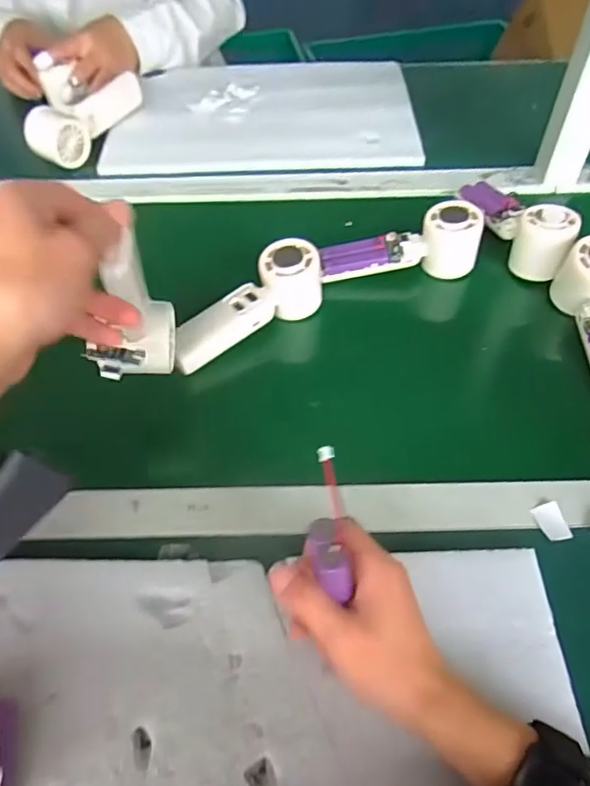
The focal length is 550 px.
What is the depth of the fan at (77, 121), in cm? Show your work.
Edges: (28, 112), (134, 111)
True size ≈ 13.6 cm
Size in pixels = sqrt((134 - 28)^2 + (112 - 111)^2) = 106 px
Depth = focal length * true size / size in pixels = 550 * 13.6 / 106 = 70.6 cm
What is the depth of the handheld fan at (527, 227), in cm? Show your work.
Edges: (458, 193), (580, 230)
True size ≈ 13.7 cm
Size in pixels = sqrt((580 - 458)^2 + (230 - 193)^2) = 127 px
Depth = focal length * true size / size in pixels = 550 * 13.7 / 127 = 59.3 cm
